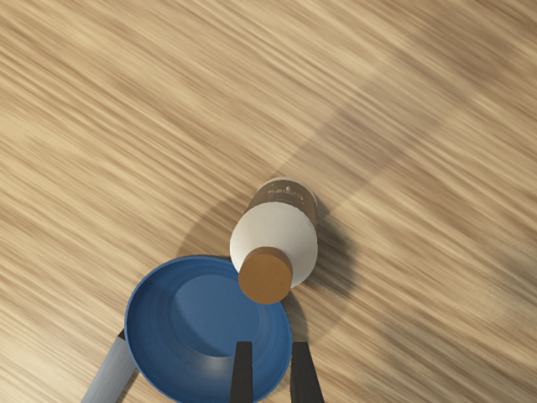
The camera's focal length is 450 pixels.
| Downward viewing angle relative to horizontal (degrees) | 75 degrees |
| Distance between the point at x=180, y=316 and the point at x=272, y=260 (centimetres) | 21.7 cm |
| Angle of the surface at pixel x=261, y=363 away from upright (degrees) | 49 degrees |
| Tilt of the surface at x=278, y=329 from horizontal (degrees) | 46 degrees |
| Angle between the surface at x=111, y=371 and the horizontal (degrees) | 0 degrees |
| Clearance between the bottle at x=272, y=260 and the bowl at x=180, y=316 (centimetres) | 2.1 cm |
